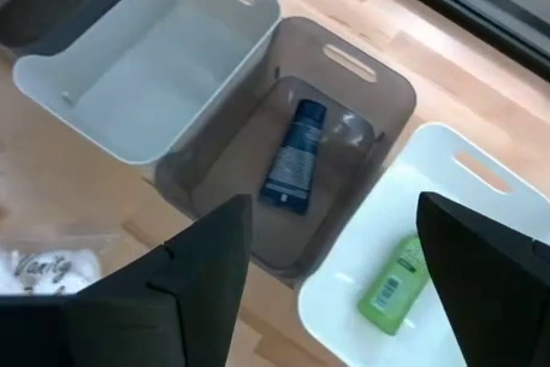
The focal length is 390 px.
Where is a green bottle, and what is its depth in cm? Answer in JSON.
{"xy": [396, 283], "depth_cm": 32.3}
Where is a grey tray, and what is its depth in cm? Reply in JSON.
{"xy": [374, 84], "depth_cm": 36.2}
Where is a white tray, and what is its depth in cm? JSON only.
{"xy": [489, 181], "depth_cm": 34.1}
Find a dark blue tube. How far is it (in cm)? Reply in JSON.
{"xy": [294, 157], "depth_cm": 36.2}
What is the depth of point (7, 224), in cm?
33.0
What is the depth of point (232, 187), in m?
0.366
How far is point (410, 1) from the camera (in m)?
0.475
